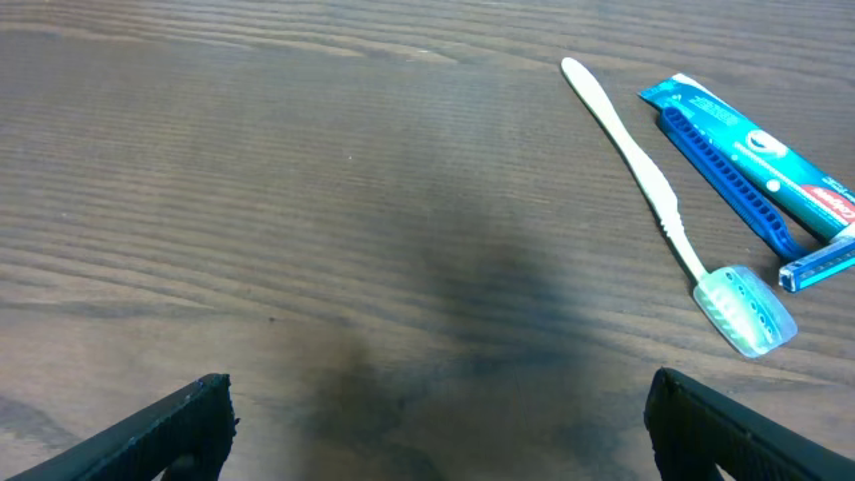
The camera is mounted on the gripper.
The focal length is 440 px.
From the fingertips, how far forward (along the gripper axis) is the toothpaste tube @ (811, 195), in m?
~0.119 m
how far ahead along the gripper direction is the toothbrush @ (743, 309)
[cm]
~7.7 cm
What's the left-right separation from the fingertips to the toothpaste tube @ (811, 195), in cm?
right: 17.8 cm
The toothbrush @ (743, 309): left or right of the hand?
right
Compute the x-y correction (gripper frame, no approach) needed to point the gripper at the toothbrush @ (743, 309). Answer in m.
right: 0.130 m, down: 0.031 m
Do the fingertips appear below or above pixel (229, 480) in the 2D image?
above
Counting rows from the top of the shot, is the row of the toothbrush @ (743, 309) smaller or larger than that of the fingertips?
smaller
